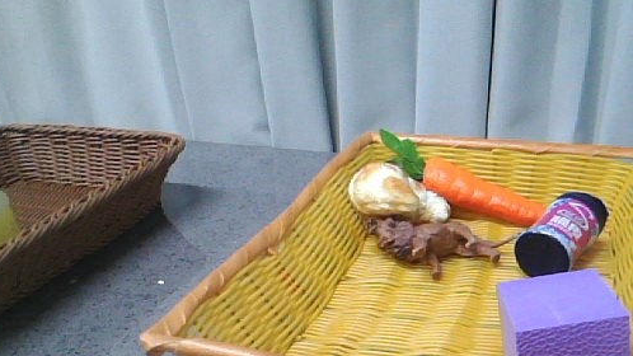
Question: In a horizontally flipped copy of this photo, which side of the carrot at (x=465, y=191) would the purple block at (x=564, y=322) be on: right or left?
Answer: Left.

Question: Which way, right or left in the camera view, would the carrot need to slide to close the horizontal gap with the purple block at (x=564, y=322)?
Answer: Right.

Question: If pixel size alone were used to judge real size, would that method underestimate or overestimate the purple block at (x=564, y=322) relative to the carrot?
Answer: Overestimate.

